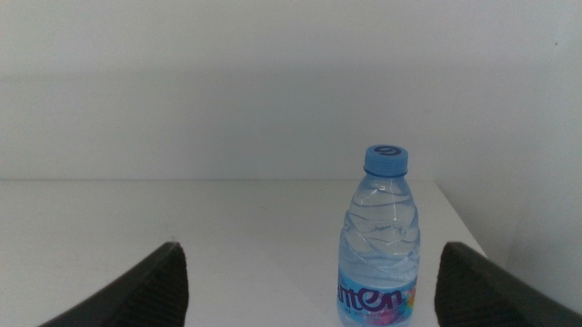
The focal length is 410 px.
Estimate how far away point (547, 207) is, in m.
0.574
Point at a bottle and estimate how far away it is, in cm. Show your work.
Pixel: (380, 232)
Edges: (340, 235), (419, 237)
Apparent size = √((419 - 340)² + (237 - 235)²) = 79 px
Physical size ≈ 6.0 cm
Depth = focal length × physical size / apparent size = 410 × 6.0 / 79 = 31.1 cm
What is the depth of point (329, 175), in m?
0.645
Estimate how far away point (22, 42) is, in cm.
57.8
